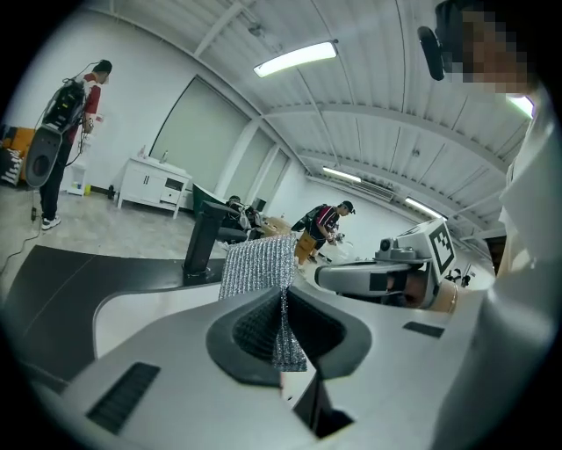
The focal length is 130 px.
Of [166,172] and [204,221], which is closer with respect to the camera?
[204,221]

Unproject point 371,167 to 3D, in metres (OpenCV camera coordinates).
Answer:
(2.157, -1.354, 2.658)

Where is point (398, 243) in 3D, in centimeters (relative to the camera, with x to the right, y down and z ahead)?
(18.1, 3.1, 16.5)

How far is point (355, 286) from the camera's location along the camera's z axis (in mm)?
130

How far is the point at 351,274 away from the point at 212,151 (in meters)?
3.195

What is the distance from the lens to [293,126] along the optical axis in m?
2.746

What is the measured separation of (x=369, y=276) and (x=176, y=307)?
33.8 cm

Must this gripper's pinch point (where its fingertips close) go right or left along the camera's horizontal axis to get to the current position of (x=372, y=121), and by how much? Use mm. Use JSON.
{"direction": "right", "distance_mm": 1453}

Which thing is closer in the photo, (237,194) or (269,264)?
(269,264)

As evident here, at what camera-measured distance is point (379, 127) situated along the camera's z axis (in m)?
1.554

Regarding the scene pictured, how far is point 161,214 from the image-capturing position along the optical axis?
1.749 metres

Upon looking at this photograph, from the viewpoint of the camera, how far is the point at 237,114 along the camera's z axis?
7.812 feet

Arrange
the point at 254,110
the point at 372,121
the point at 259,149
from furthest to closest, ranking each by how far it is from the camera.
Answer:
the point at 259,149 → the point at 254,110 → the point at 372,121

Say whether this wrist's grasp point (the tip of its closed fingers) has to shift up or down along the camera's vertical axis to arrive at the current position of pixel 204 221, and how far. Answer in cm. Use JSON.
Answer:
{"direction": "up", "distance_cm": 5.8}

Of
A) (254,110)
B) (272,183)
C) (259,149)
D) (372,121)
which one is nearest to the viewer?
(372,121)

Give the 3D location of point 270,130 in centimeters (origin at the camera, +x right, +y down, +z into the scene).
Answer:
(-29.1, -243.2, 301.5)

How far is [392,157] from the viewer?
2.007 meters

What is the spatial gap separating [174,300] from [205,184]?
3.035 m

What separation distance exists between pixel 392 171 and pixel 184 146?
437.8cm

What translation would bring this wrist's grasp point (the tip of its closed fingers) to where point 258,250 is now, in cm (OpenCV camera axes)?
(-2.8, -3.1, 0.3)

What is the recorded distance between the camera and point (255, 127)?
2733 millimetres

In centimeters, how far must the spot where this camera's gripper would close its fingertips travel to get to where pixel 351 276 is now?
7.5

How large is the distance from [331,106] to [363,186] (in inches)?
102.10

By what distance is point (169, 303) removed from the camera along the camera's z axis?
0.194 metres

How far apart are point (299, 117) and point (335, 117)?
813 millimetres

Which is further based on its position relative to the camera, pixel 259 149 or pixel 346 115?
pixel 259 149

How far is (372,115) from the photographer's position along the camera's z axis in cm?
127.8
